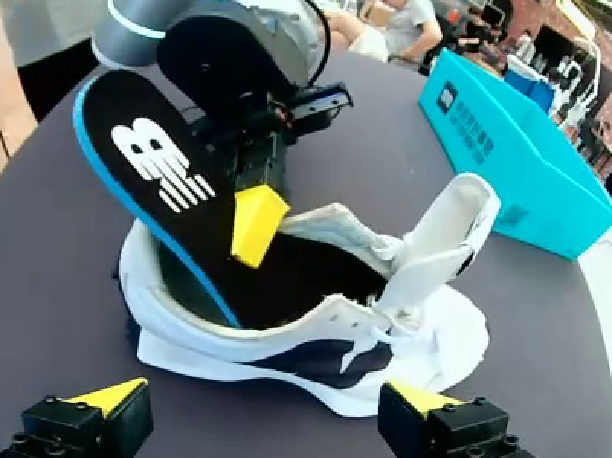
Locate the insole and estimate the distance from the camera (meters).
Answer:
(157, 161), 0.126 meters

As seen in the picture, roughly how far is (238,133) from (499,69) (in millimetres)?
5232

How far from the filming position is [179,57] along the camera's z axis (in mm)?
164

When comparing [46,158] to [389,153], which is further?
[389,153]

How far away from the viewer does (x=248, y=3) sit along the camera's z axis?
0.715 feet

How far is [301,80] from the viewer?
21.1cm

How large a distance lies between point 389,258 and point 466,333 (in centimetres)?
10.1

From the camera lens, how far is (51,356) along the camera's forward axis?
0.174 m

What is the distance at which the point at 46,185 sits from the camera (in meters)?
0.271

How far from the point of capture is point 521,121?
635 millimetres

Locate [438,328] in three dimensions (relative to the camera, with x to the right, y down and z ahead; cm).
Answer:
(8.8, 6.2, 18.9)

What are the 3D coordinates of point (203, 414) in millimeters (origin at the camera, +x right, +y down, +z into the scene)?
(-69, 128, 188)

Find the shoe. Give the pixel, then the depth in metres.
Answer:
(292, 336), 0.152 metres

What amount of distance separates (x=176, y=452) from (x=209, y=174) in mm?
182

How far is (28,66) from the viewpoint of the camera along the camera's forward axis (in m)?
0.518

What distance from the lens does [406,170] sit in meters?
0.443

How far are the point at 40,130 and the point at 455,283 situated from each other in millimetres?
572

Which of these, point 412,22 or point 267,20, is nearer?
point 267,20

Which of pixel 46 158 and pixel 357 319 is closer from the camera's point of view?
pixel 357 319
